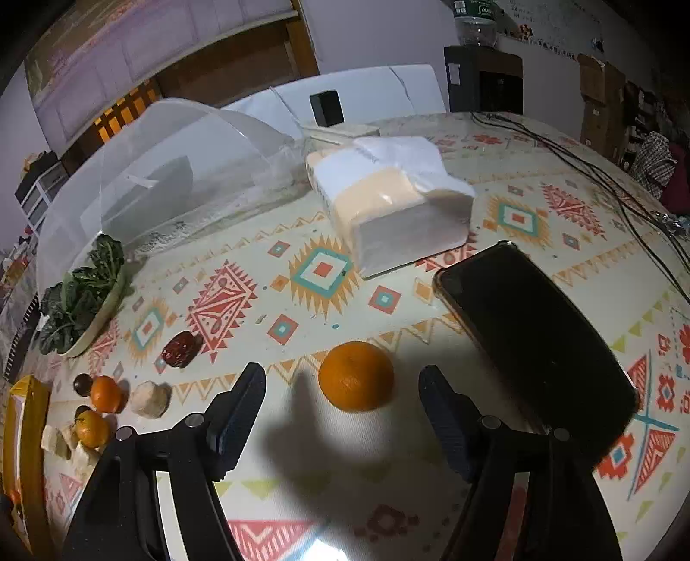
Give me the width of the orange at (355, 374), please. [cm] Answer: 3.5 centimeters
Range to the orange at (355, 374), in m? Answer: 0.112 meters
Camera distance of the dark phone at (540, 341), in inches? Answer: 4.5 inches
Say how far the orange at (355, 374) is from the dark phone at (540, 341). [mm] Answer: 103 millimeters
